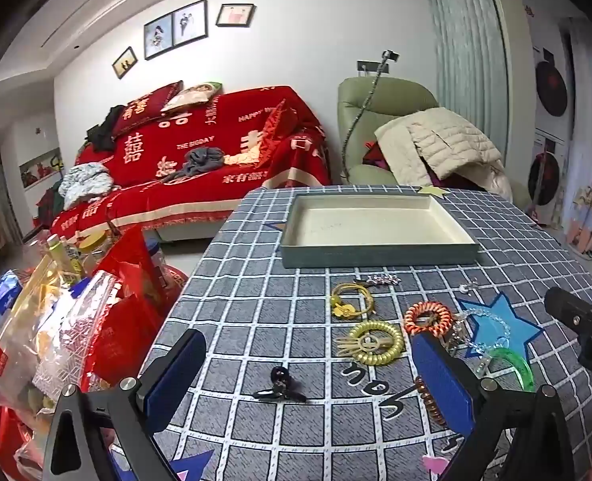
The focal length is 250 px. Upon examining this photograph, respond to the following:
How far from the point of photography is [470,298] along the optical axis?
0.802 feet

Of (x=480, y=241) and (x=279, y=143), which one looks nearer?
(x=480, y=241)

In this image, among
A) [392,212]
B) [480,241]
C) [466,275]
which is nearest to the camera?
[466,275]

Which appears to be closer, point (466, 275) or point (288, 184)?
point (466, 275)

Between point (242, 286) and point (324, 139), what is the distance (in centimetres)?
172.6

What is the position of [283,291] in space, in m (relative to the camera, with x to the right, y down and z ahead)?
(-0.016, 0.062, 0.296)

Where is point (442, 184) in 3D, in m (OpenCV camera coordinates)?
(0.522, -0.212, 0.762)

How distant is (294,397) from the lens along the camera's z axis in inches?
6.67

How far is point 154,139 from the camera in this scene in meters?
1.643

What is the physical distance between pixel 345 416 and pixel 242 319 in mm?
153

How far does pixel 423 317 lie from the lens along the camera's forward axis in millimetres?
230

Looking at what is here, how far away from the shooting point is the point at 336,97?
1.665 metres

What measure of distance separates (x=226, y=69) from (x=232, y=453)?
224.3 centimetres

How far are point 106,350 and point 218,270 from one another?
0.237 meters

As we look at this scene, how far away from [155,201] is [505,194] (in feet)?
5.718

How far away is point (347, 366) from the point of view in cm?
19.7

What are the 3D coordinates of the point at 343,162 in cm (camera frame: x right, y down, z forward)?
(21.0, -35.5, 105.6)

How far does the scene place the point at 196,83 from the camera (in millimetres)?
1682

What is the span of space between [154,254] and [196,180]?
0.795m

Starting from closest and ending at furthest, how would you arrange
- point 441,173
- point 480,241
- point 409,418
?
point 409,418, point 480,241, point 441,173

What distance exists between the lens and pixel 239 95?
155.3 cm

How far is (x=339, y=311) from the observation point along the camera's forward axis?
25.3 centimetres

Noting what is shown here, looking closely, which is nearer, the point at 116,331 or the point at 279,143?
the point at 116,331
